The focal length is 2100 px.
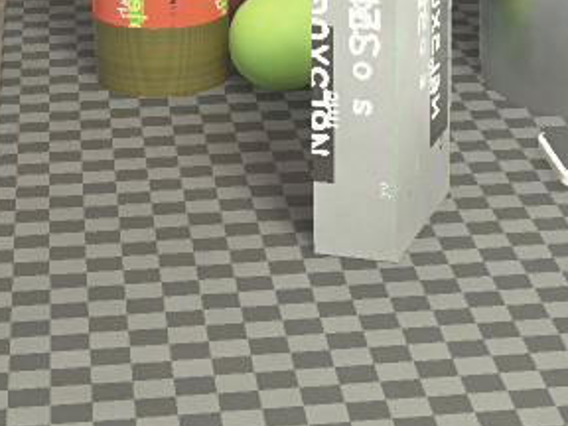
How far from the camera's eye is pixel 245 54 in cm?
116.1

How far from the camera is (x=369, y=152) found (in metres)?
0.934

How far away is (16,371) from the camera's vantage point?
2.809 feet

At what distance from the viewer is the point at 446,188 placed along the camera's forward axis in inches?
40.37

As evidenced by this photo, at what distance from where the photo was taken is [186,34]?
3.830ft

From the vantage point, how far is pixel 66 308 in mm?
912
